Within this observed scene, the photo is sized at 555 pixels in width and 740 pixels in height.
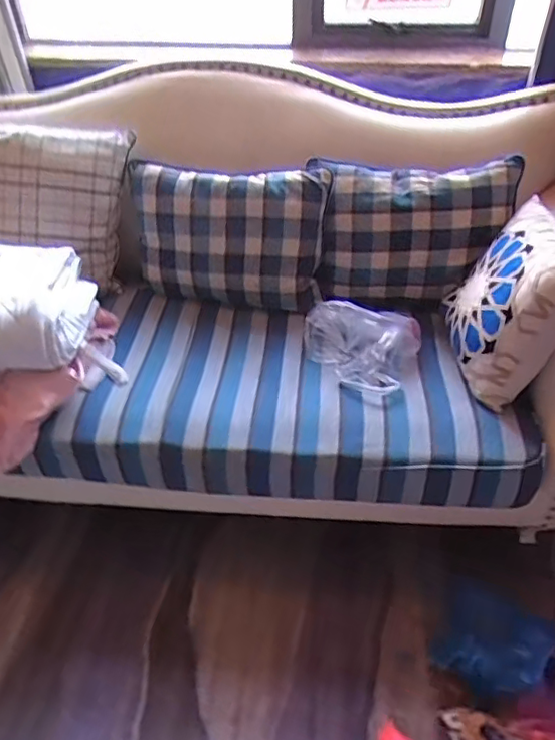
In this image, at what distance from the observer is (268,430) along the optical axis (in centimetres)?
120.3

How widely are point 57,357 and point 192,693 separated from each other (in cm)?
73.1

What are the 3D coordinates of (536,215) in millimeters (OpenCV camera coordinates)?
(544, -324, 1230)

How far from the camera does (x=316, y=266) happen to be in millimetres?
1373

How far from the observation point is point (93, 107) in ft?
4.881

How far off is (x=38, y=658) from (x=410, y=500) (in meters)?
0.822

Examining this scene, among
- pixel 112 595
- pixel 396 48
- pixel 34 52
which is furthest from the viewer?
pixel 34 52

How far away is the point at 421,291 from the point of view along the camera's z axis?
1.384 m

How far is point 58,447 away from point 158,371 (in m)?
0.260

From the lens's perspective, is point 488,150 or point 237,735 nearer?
point 237,735

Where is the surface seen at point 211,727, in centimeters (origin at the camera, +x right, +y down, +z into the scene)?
(-12.7, 68.7, 112.6)

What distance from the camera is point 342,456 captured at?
1156mm

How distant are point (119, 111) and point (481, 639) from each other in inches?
58.88

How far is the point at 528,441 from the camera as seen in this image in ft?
3.749

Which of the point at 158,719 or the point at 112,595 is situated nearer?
the point at 158,719

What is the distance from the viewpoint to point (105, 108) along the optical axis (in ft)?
4.927

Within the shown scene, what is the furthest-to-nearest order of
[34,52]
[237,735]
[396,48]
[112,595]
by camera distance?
[34,52]
[396,48]
[112,595]
[237,735]

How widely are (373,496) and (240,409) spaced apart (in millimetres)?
332

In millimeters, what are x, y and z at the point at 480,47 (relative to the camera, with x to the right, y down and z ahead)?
(478, -760, 1381)

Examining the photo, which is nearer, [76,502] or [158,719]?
[158,719]

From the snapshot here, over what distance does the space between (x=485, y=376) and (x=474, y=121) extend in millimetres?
611

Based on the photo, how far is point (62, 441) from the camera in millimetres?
1194

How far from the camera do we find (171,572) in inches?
52.18
